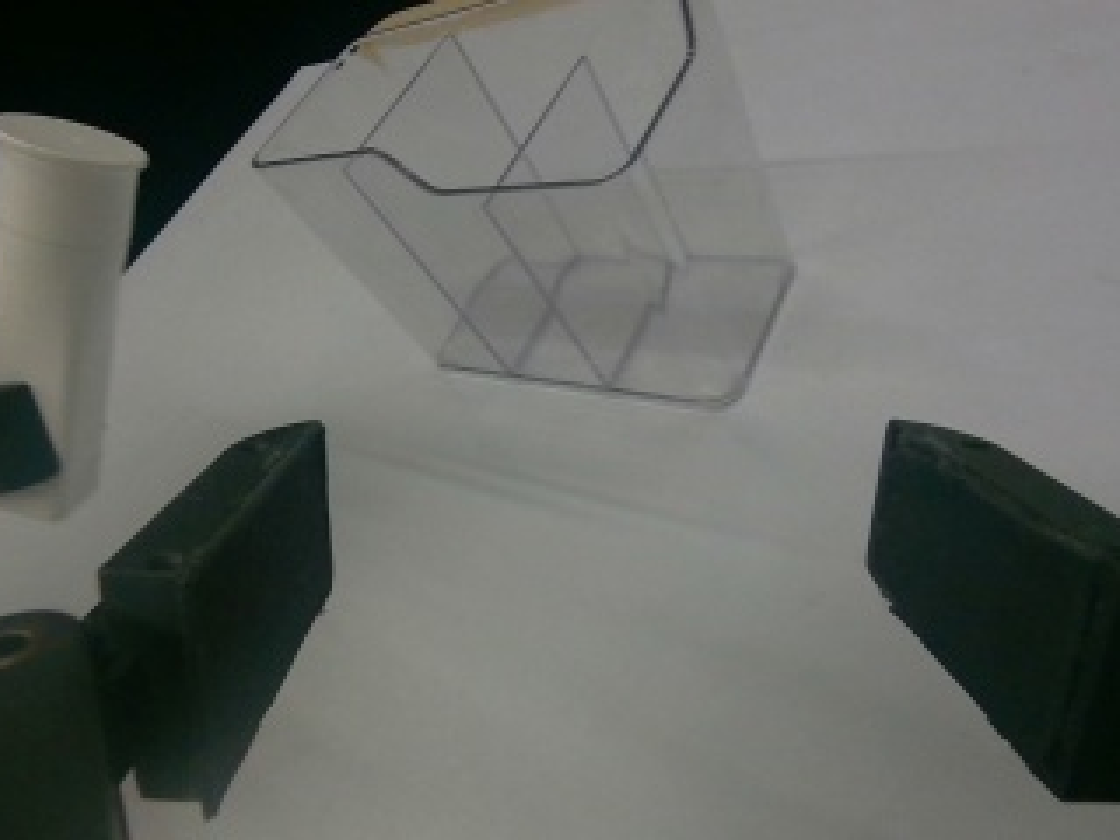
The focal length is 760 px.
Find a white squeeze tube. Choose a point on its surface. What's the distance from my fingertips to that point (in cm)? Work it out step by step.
Where the fingertips would meet: pixel (591, 463), depth ≈ 11.2 cm
White squeeze tube: pixel (71, 166), depth ≈ 14.7 cm
Ahead = object depth − fingertip depth = 14.7 − 11.2 = 3.5 cm
Right of the fingertips ≈ -9.8 cm
Down from the fingertips ≈ -5.6 cm
Total distance = √(ahead² + right² + down²) = √(3.5² + (-9.8)² + (-5.6)²) = 11.8 cm
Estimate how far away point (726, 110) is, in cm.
18.9
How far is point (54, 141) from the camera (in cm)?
15.0
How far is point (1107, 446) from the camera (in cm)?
16.6
